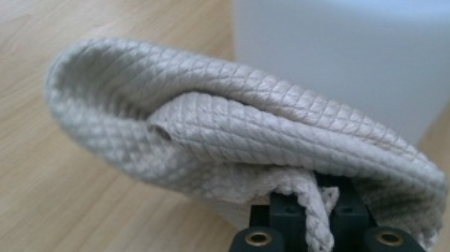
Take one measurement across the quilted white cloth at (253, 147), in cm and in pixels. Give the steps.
Actual size ≈ 13.1 cm
Opposite edges: (61, 55), (435, 235)
Apparent size = √((435 − 61)² + (235 − 55)²) = 415 px
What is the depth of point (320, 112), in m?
0.090
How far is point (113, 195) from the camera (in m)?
0.168
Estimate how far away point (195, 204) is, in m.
0.168
